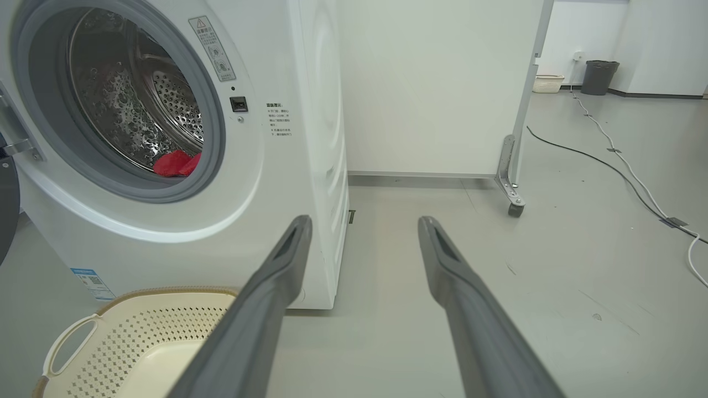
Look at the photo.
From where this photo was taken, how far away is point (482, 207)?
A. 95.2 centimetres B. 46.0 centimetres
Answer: A
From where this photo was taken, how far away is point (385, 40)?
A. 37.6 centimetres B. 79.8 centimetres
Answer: B
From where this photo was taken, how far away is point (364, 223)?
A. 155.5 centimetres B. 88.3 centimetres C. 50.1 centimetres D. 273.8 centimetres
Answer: B
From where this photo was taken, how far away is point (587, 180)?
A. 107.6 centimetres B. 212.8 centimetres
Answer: A
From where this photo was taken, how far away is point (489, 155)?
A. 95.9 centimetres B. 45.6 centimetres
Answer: A
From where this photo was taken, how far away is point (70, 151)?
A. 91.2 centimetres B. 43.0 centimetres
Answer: B
